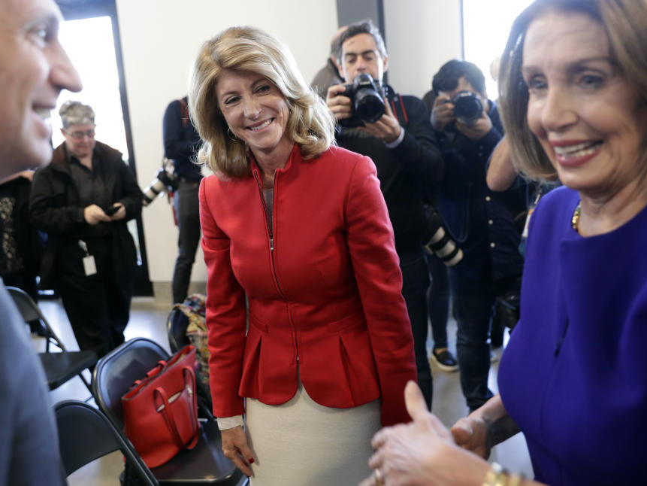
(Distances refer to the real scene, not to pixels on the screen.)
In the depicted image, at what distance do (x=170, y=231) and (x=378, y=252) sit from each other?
406cm

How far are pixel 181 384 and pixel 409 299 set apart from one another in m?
0.93

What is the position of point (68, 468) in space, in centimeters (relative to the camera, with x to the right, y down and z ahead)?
(-69, 61, 149)

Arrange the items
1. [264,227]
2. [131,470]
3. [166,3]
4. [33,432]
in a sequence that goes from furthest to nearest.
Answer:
[166,3], [131,470], [264,227], [33,432]

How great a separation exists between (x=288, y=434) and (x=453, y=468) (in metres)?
0.74

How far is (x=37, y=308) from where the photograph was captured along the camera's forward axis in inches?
111

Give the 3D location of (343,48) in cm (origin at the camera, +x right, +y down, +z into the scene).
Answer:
(9, -84, 240)

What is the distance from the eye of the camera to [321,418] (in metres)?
1.37

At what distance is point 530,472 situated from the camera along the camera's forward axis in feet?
7.71

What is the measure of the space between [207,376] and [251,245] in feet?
3.65

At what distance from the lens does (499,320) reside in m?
3.52

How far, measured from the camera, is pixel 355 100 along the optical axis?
196 centimetres

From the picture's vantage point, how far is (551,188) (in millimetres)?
1949

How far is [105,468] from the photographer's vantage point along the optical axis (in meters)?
2.64

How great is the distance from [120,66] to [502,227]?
13.2 feet

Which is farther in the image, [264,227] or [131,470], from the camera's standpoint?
[131,470]

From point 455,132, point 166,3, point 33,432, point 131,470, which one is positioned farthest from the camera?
point 166,3

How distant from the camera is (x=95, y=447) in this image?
1.56m

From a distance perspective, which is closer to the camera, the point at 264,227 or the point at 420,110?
the point at 264,227

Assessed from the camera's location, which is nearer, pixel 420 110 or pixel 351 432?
pixel 351 432

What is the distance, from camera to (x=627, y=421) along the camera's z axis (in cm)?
74

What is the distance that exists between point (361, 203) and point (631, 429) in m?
0.75

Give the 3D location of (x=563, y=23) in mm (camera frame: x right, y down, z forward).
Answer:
(346, -316, 797)
